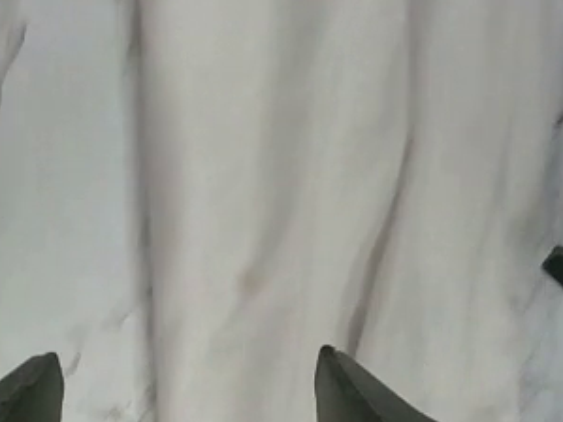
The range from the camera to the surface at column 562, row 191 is 0.410m.
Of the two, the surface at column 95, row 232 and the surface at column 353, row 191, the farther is the surface at column 353, row 191.
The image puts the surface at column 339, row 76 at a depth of 0.277m.
